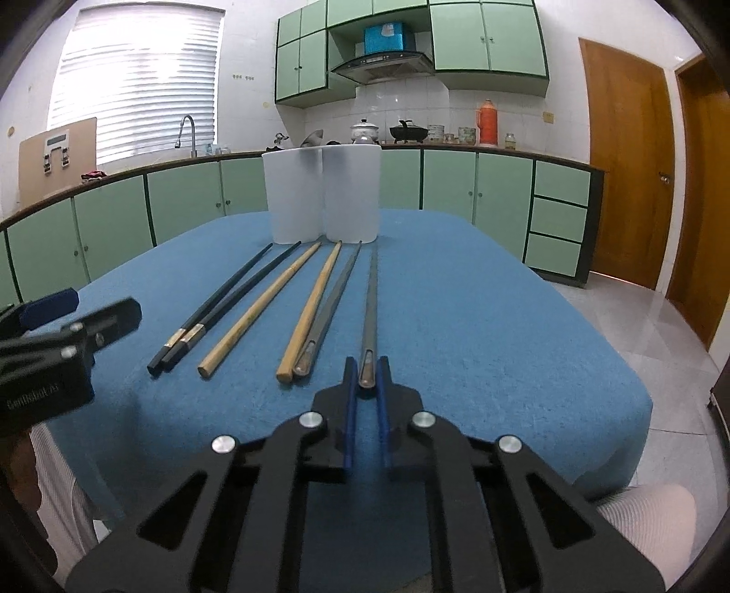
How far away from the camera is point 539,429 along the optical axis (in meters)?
0.09

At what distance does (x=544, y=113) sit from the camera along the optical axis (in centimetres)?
145.2

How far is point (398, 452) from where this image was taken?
2.61 inches

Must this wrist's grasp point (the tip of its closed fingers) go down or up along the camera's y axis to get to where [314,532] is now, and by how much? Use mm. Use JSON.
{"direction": "down", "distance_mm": 37}

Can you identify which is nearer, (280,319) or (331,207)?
(280,319)

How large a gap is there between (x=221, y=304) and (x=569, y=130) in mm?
2413

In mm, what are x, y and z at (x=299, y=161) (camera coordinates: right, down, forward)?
(-81, -166, 302)

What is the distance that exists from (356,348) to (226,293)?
13.1 centimetres

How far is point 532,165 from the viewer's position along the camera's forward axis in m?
1.30

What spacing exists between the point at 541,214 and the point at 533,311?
1.62 m

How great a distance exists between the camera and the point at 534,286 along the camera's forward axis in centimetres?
22.0

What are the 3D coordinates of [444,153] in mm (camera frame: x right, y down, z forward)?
(493, -921, 1558)

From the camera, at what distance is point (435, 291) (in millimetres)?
211

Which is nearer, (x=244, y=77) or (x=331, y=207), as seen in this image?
(x=331, y=207)

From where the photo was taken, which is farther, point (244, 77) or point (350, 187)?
point (244, 77)

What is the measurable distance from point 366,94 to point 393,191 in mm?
1183

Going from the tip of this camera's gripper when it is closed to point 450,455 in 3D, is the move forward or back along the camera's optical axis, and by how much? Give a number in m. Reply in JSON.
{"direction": "back", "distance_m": 0.070}

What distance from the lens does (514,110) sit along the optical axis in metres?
1.57

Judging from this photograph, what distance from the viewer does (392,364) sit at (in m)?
0.14

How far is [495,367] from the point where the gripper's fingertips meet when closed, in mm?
66

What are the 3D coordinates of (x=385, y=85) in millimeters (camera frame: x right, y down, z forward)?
(170, -1902, 1969)

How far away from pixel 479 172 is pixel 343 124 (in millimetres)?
1525

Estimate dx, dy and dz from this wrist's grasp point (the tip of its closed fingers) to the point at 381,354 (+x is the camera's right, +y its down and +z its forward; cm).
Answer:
(0.7, -0.8, 1.4)

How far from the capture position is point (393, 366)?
0.444 feet

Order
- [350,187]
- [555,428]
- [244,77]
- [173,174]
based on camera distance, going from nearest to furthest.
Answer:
[555,428]
[350,187]
[173,174]
[244,77]

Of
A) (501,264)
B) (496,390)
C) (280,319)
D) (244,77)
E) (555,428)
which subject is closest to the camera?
(555,428)

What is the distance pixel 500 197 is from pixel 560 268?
59.3 cm
